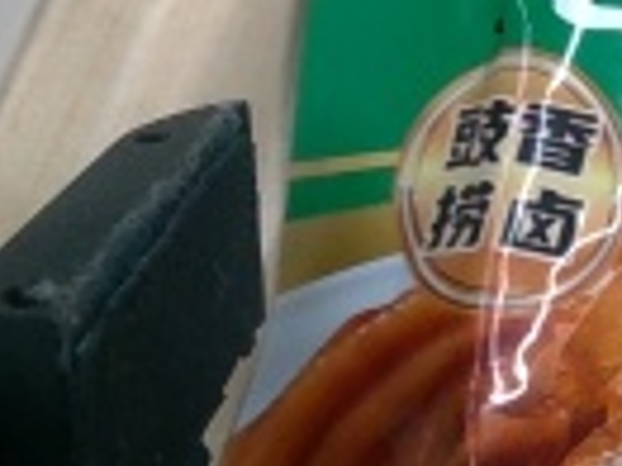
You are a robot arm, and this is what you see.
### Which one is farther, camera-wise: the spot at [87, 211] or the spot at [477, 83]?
spot at [477, 83]

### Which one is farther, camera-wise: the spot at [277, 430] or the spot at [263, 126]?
spot at [263, 126]

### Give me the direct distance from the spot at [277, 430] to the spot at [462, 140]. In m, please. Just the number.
0.033

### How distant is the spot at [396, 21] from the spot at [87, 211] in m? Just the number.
0.043

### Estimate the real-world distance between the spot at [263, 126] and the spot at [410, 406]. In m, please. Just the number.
0.037

